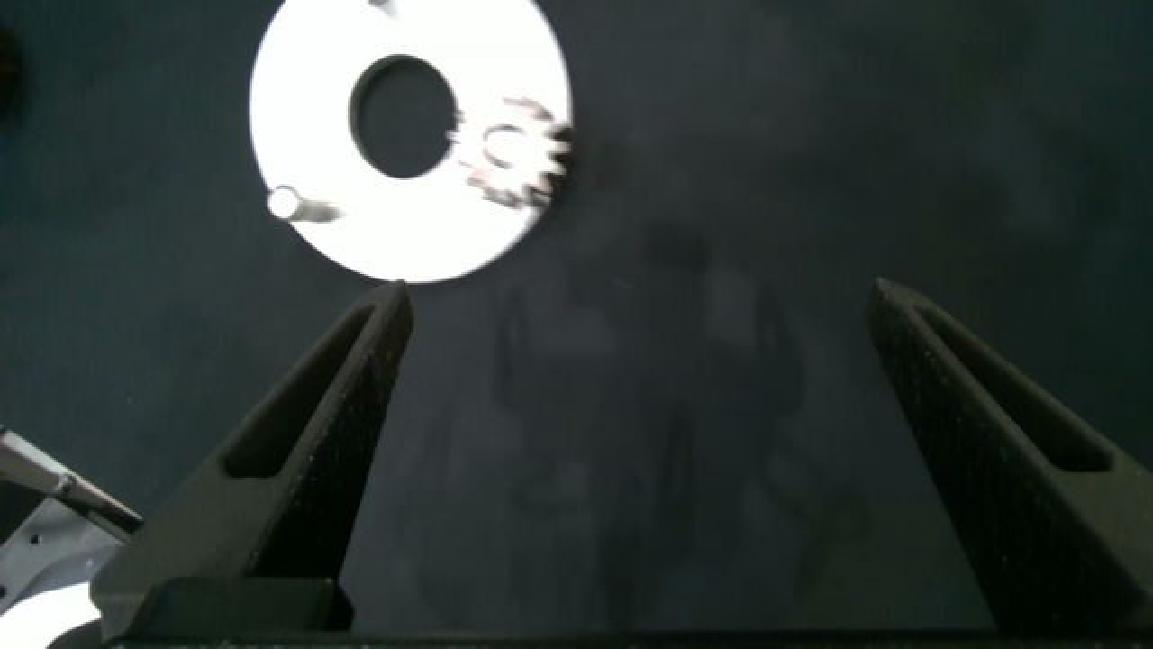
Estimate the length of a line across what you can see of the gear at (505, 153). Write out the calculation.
Real span ≈ 4.0 cm
Edges: (456, 153), (566, 153)
Apparent span = 566 - 456 = 110 px
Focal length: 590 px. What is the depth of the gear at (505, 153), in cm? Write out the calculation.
Depth = focal length × real span / apparent span = 590 × 4.0 / 110 = 21.5 cm
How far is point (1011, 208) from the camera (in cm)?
23.0
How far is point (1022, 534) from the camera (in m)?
0.079
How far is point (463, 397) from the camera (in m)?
0.266
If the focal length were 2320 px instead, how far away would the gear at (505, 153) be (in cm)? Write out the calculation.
Depth = focal length × real span / apparent span = 2320 × 4.0 / 110 = 84.4 cm
